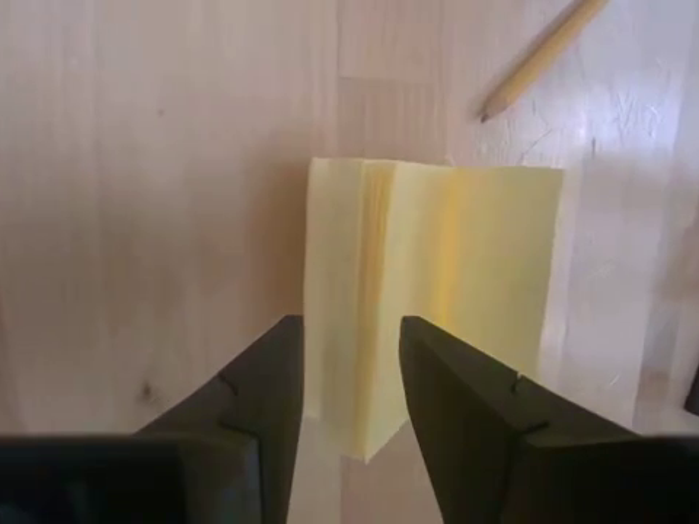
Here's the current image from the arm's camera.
1. quick q: the spot at (x=653, y=163) farther from cam than the spot at (x=153, y=264)?
A. No
B. Yes
B
2. What's the distance from my viewpoint to the spot at (x=677, y=335)?
A. 331 millimeters
B. 579 millimeters
A
3. how far away is the spot at (x=141, y=358) from the camera in this shot
A. 193 millimeters
B. 121 millimeters
C. 76 millimeters
D. 48 millimeters
B
4. depth from camera for the spot at (x=200, y=112)
A. 118 millimeters
B. 273 millimeters
C. 415 millimeters
D. 180 millimeters
A
5. The spot at (x=449, y=262) closer than the spot at (x=532, y=45)?
A. Yes
B. No
A
6. what is distance between the spot at (x=653, y=163) and the spot at (x=677, y=335)
A. 89 millimeters
B. 301 millimeters
C. 134 millimeters
D. 201 millimeters
C
